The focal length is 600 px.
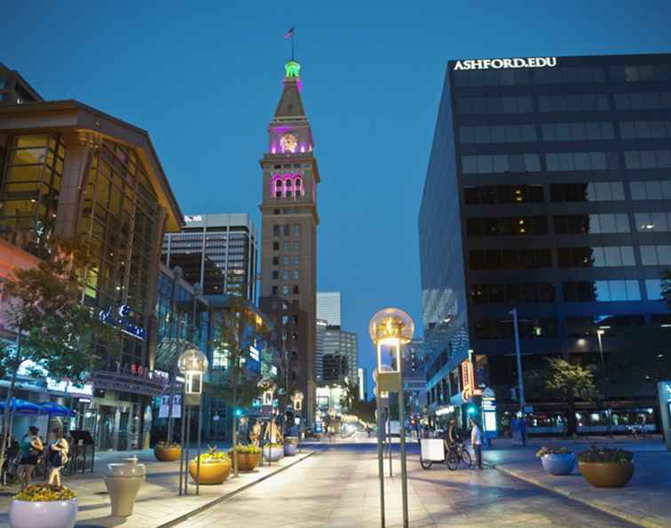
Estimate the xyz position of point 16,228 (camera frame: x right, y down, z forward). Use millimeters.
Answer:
(-17563, -1954, 33281)

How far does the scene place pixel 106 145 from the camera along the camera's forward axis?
39.3 metres

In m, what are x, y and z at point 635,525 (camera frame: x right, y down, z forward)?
(6.12, 5.35, 12.36)

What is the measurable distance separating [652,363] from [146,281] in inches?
1767

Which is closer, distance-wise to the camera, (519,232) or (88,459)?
(88,459)

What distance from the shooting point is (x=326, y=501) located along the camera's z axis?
56.2 feet

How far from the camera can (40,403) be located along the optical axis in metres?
28.5

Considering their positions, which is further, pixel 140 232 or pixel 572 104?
pixel 572 104

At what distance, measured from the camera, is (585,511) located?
1431cm

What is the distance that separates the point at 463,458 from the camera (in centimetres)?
3098

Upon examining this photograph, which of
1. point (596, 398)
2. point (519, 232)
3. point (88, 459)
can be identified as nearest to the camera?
point (88, 459)

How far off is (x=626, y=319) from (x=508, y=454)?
4201 cm

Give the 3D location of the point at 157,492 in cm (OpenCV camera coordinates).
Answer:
(-564, 723, 1917)

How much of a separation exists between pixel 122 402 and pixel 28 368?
2285 centimetres

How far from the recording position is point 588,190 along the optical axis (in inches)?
2975

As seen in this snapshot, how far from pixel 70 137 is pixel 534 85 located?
206ft

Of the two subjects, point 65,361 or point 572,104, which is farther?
point 572,104

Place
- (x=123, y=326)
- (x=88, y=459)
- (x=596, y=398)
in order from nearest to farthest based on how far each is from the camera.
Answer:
(x=88, y=459) → (x=123, y=326) → (x=596, y=398)

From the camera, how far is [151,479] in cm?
2333

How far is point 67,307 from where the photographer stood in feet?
70.5

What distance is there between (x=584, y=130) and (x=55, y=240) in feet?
235

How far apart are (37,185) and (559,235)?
59590 mm

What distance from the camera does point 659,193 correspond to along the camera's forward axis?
7519 cm
